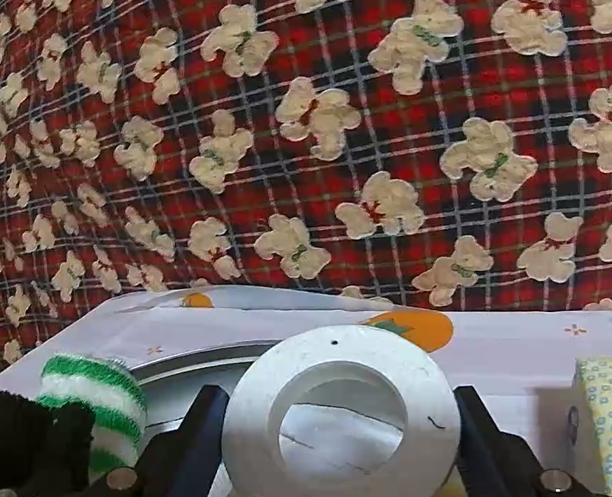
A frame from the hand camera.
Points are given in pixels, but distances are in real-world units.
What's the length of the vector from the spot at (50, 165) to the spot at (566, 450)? 65.2cm.
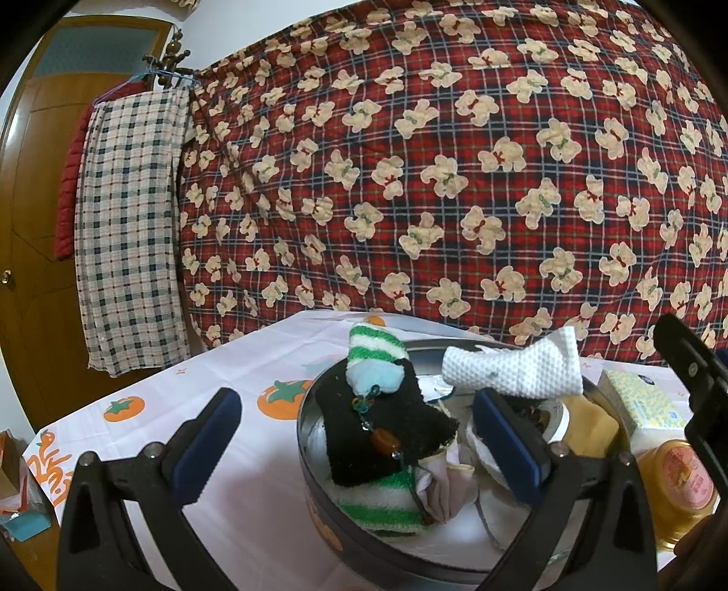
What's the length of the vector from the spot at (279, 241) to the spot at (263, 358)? 33.1cm.
